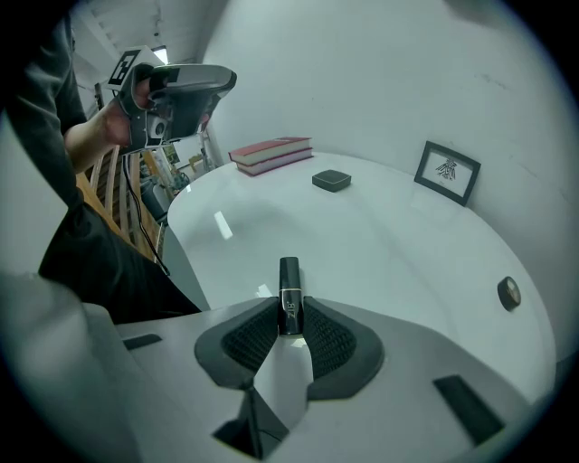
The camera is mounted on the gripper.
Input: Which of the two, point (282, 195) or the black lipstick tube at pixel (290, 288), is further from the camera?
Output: Ranking point (282, 195) and the black lipstick tube at pixel (290, 288) by depth, the farther comes out as point (282, 195).
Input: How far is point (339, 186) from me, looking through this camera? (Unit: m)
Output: The depth of point (339, 186) is 0.266 m.
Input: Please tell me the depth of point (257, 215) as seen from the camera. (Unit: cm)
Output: Point (257, 215) appears at a camera distance of 24.0 cm.
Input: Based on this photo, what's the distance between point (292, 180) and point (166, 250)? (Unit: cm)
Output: The segment joining point (292, 180) and point (166, 250) has a length of 189.4 cm.
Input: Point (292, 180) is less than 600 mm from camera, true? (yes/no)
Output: Yes.
